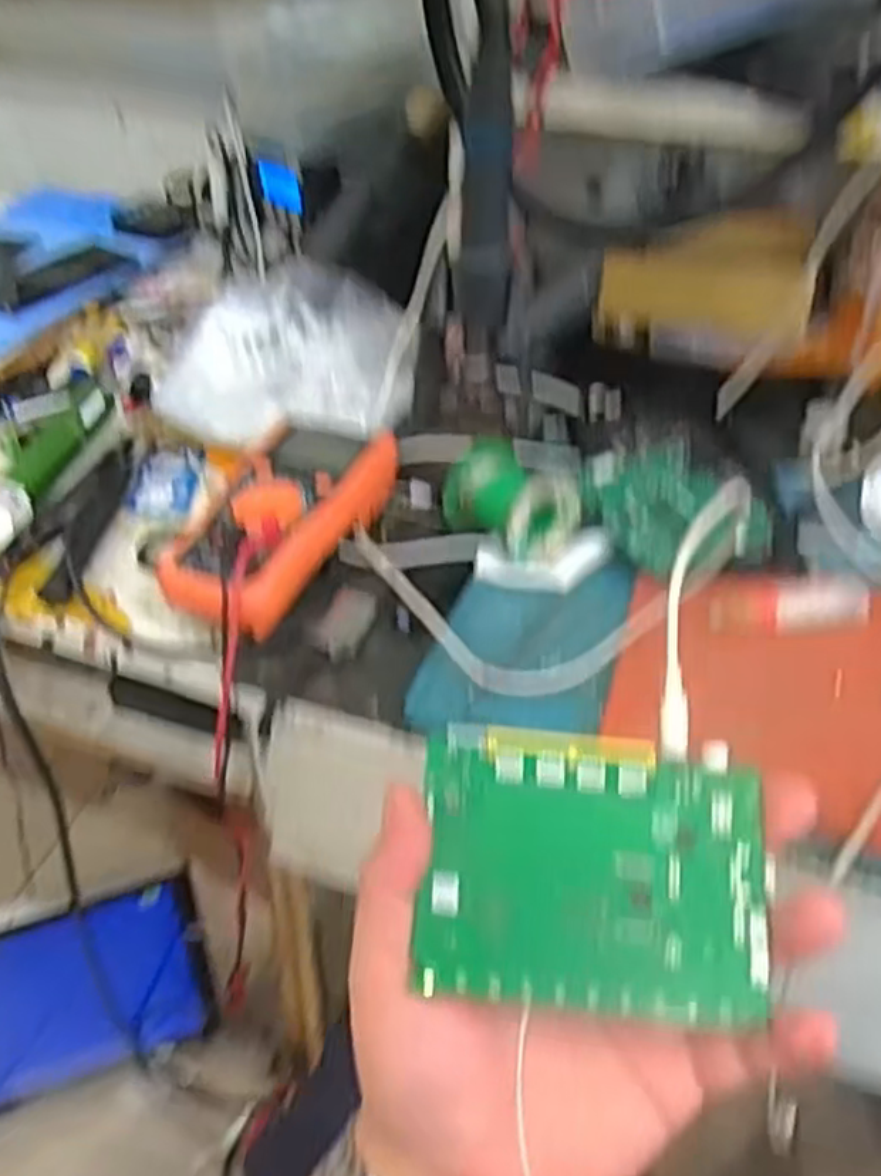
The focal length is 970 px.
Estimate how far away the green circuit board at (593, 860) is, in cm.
31.4
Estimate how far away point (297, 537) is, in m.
0.60
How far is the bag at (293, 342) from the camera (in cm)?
74.0
